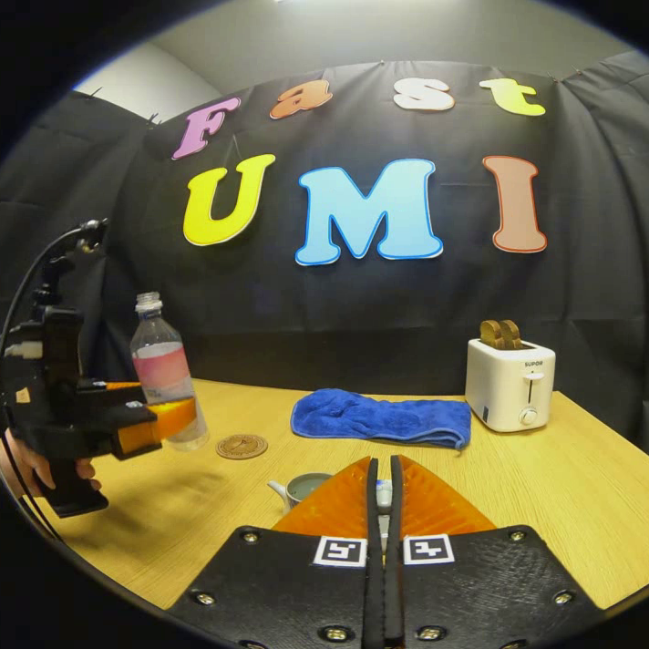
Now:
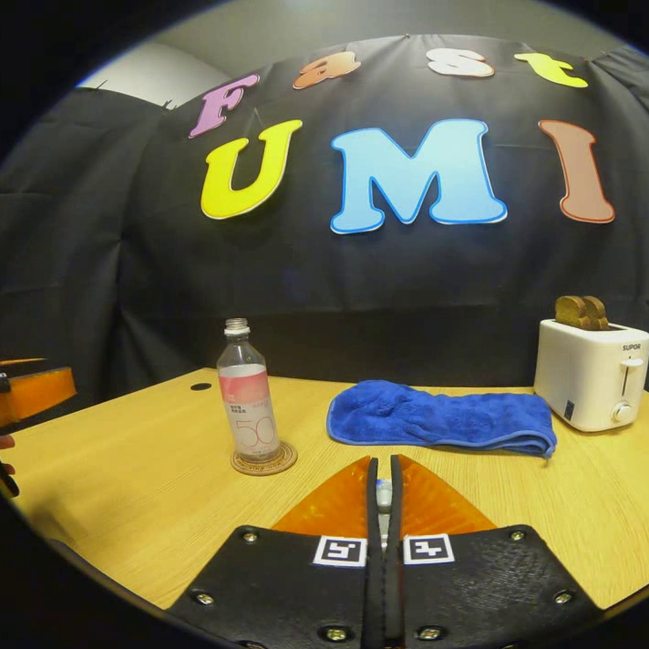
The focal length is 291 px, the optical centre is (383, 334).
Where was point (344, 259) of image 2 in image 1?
[305, 287]
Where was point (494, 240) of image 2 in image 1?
[431, 272]
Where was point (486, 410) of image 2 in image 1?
[416, 412]
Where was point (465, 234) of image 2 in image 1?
[407, 267]
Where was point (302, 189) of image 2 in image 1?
[272, 221]
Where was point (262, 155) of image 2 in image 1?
[238, 187]
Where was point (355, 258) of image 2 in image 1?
[315, 286]
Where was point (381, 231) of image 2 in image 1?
[337, 264]
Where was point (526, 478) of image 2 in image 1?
[440, 465]
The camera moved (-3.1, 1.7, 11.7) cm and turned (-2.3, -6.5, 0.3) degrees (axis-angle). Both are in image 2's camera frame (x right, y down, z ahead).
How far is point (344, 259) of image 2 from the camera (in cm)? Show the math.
In image 1: (305, 287)
Lens distortion: too large to triangulate
Depth by eye ≈ 56.3 cm
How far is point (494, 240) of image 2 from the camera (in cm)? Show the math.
In image 1: (431, 272)
Lens distortion: too large to triangulate
Depth by eye ≈ 49.2 cm
